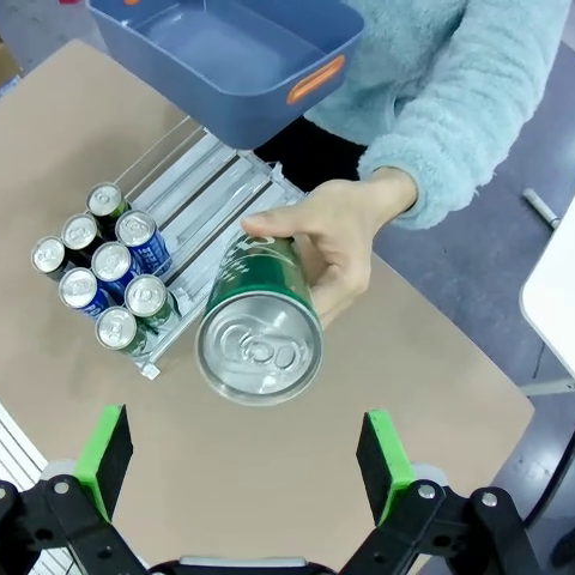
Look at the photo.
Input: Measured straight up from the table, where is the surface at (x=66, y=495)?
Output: Its height is 537 mm.
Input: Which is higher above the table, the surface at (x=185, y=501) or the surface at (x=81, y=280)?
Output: It's the surface at (x=81, y=280).
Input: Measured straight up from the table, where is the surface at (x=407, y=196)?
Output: Its height is 338 mm.
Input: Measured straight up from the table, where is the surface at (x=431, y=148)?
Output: Its height is 347 mm.
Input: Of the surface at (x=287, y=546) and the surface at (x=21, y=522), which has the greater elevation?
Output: It's the surface at (x=21, y=522).
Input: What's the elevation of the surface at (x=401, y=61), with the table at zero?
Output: It's 241 mm up.
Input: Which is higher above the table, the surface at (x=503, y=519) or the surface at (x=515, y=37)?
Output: It's the surface at (x=503, y=519).
